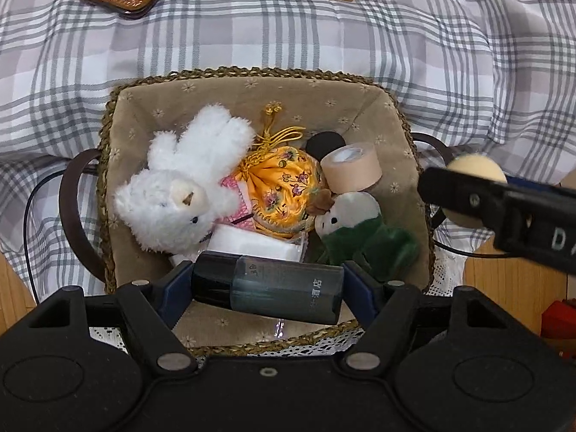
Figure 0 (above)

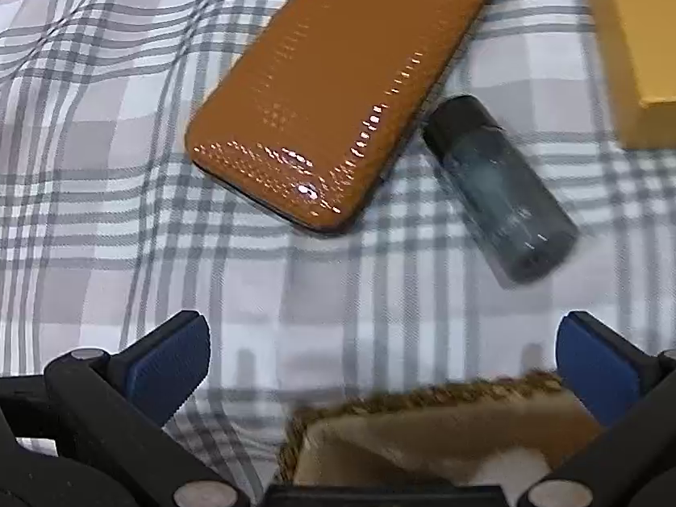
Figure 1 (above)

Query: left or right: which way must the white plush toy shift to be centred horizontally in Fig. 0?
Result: Right
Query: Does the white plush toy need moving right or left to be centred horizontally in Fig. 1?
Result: Left
